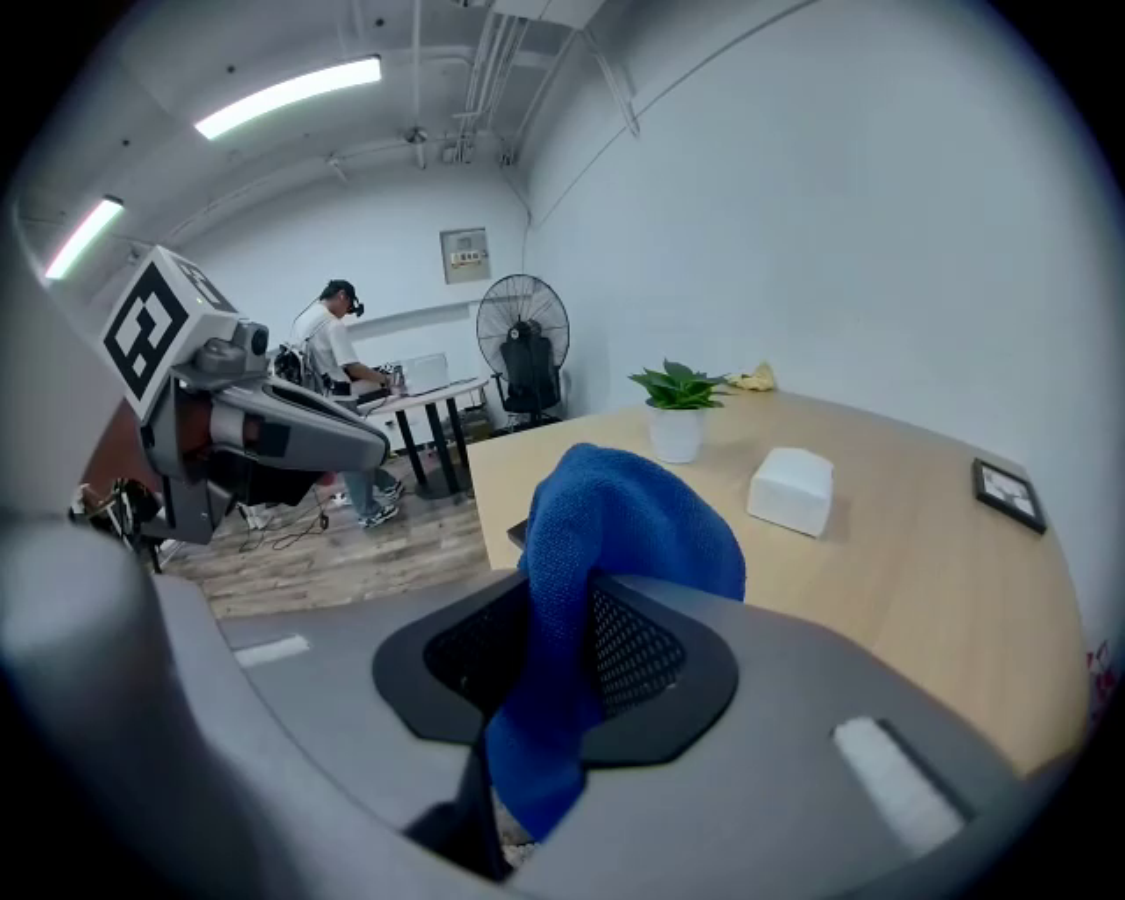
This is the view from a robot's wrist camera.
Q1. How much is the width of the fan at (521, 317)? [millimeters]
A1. ~698mm

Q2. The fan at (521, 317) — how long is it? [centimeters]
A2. ~114.3cm

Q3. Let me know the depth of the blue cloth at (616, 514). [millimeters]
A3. ~103mm

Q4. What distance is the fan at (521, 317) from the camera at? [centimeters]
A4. ~194.1cm

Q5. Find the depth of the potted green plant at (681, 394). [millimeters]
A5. ~365mm

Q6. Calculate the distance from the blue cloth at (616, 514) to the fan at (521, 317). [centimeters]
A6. ~211.4cm

